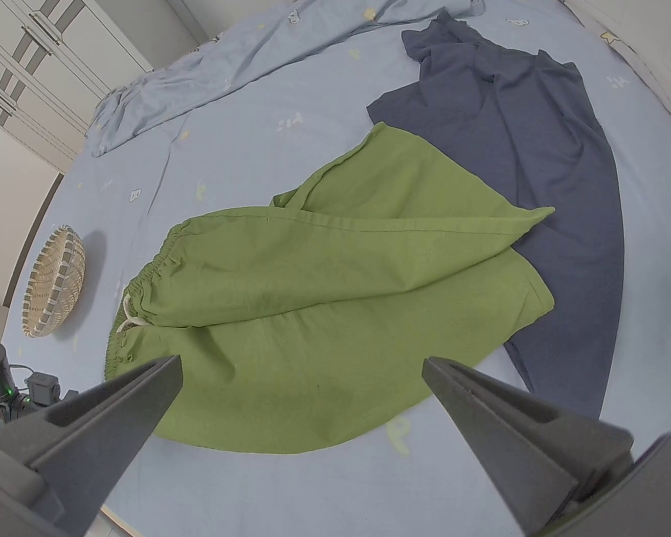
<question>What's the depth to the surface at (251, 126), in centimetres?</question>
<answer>44.2 centimetres</answer>
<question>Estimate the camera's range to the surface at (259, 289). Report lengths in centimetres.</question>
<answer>25.9 centimetres</answer>
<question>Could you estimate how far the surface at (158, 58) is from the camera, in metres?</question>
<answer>0.859 metres</answer>
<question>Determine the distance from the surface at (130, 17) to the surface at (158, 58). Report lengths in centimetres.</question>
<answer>25.2 centimetres</answer>
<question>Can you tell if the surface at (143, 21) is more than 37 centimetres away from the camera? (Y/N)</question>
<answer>Y</answer>
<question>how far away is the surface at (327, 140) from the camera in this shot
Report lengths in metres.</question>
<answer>0.371 metres</answer>
